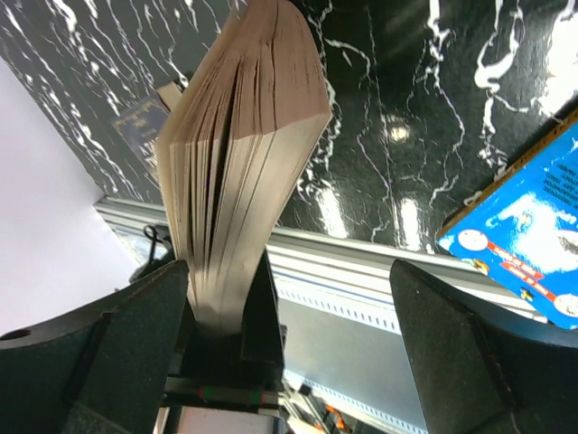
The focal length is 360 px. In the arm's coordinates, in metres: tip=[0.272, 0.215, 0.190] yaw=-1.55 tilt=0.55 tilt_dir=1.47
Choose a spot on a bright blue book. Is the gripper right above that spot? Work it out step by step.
Bright blue book: at (517, 234)
Where the gripper would land: (417, 92)
Offset right in the image ≈ 0.103 m
Offset up in the image ≈ -0.082 m
Image right, in the arm's axes = (cos(yaw), sin(yaw)) = (cos(-1.55), sin(-1.55)) = (0.021, -1.000)
Image up, in the arm's axes = (-sin(yaw), cos(yaw)) = (1.000, 0.021)
Move = offset right * image right + offset up * image up = 0.103 * (0.021, -1.000) + (-0.082) * (1.000, 0.021) = (-0.080, -0.105) m
Target = tip + move = (0.272, 0.215) + (-0.080, -0.105) = (0.192, 0.110) m
Length of the move = sqrt((-0.080)^2 + (-0.105)^2) = 0.132 m
Lined up (within 0.02 m)? 0.132 >= 0.02, so no
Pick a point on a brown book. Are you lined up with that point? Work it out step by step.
Brown book: at (244, 128)
Where the gripper would land: (417, 92)
Offset right in the image ≈ -0.022 m
Offset up in the image ≈ 0.054 m (measured parallel to the ground, though from here the point appears below the landing spot)
Image right, in the arm's axes = (cos(yaw), sin(yaw)) = (cos(-1.55), sin(-1.55)) = (0.021, -1.000)
Image up, in the arm's axes = (-sin(yaw), cos(yaw)) = (1.000, 0.021)
Move = offset right * image right + offset up * image up = -0.022 * (0.021, -1.000) + 0.054 * (1.000, 0.021) = (0.054, 0.023) m
Target = tip + move = (0.272, 0.215) + (0.054, 0.023) = (0.326, 0.238) m
Length of the move = sqrt(0.054^2 + 0.023^2) = 0.059 m
Lined up (within 0.02 m)? 0.059 >= 0.02, so no
